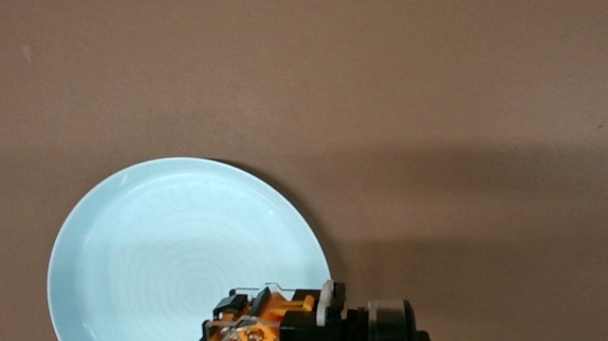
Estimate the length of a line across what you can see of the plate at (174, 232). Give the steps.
Real size: about 17.1 cm
Edges: (53, 321), (281, 195)
Apparent size = sqrt((281 - 53)^2 + (321 - 195)^2) = 260 px
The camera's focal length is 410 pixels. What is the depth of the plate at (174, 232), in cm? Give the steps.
Depth = focal length * real size / apparent size = 410 * 17.1 / 260 = 27.0 cm
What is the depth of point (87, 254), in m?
0.266
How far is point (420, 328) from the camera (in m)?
0.279
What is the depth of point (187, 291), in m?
0.273
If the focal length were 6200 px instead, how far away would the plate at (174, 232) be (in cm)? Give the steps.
Depth = focal length * real size / apparent size = 6200 * 17.1 / 260 = 407.8 cm
